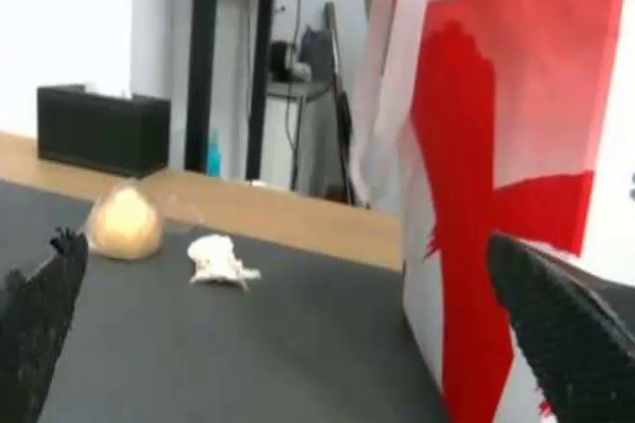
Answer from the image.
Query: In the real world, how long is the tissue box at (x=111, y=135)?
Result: 22.4 cm
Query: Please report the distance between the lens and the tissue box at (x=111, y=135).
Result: 82.4 cm
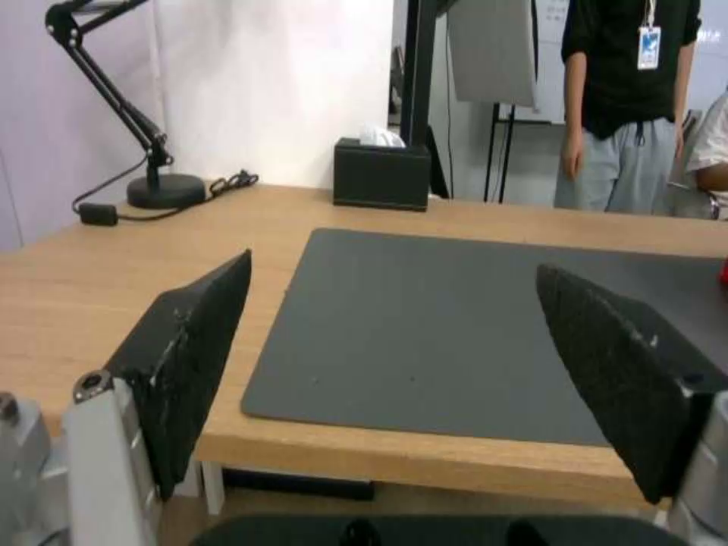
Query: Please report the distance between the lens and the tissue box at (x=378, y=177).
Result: 75.2 cm
